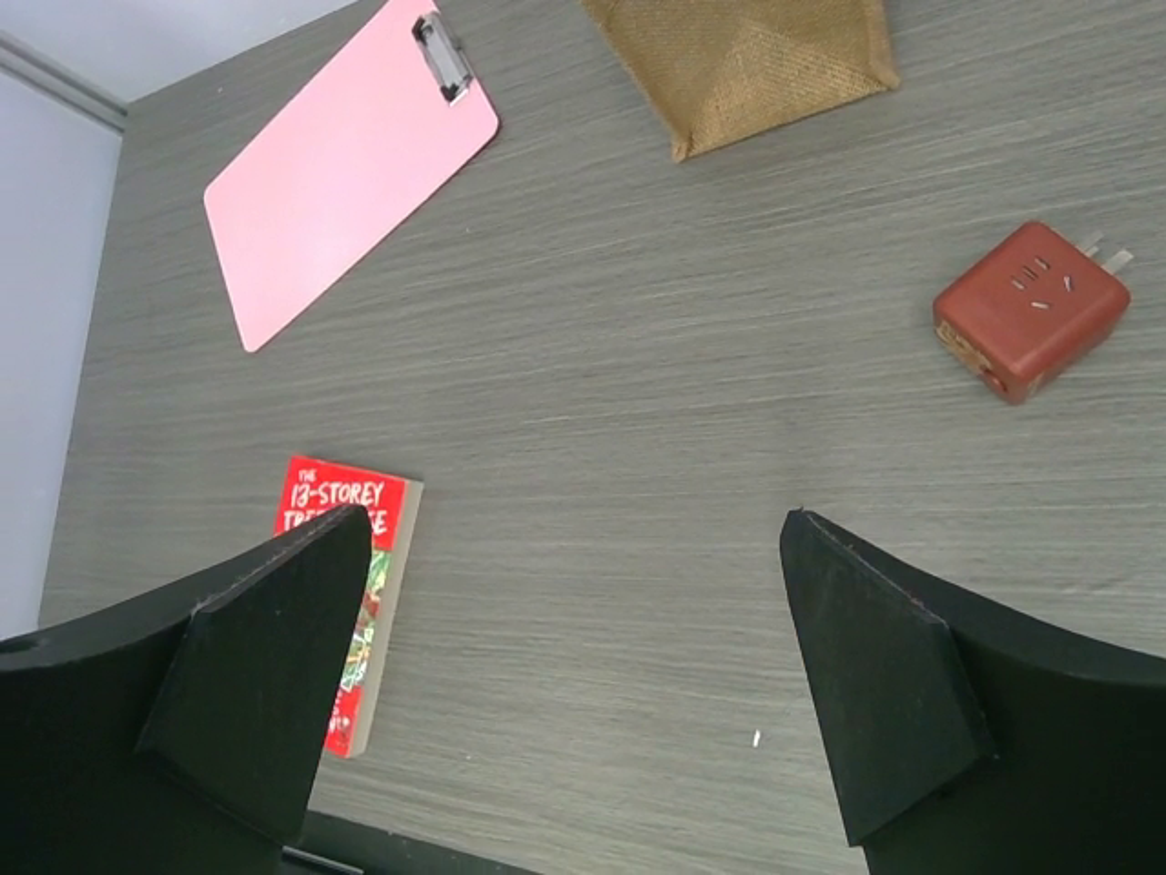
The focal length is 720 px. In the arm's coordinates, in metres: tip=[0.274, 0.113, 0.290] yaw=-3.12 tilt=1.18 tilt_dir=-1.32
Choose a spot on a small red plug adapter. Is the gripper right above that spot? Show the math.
Small red plug adapter: at (1028, 310)
Spot straight below the gripper: (824, 579)
Gap right in the image ≈ 0.106 m
Gap up in the image ≈ 0.112 m
Image right, in the arm's axes = (cos(yaw), sin(yaw)) = (cos(-3.12), sin(-3.12)) = (-1.000, -0.022)
Image up, in the arm's axes = (-sin(yaw), cos(yaw)) = (0.022, -1.000)
Move = gap right · image right + gap up · image up = 0.106 · (-1.000, -0.022) + 0.112 · (0.022, -1.000) = (-0.104, -0.114) m
Target = tip + move = (0.274, 0.113) + (-0.104, -0.114) = (0.170, -0.001) m
Length of the move = √((-0.104)² + (-0.114)²) = 0.154 m
Lined up (within 0.02 m)? 0.154 ≥ 0.02, so no
